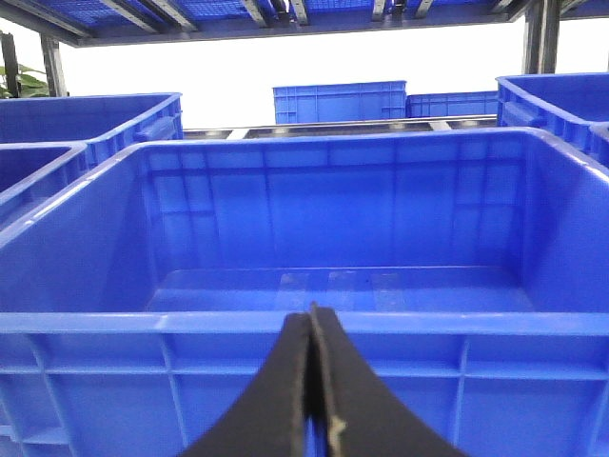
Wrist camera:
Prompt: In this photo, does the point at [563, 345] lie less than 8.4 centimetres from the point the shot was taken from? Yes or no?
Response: No.

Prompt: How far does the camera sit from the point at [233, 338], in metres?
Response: 0.219

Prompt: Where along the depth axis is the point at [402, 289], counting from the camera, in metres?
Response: 0.511

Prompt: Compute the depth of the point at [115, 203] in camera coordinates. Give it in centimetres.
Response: 45.0

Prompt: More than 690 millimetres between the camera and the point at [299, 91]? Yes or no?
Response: Yes.

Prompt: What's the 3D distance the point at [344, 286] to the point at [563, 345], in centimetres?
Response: 32.6

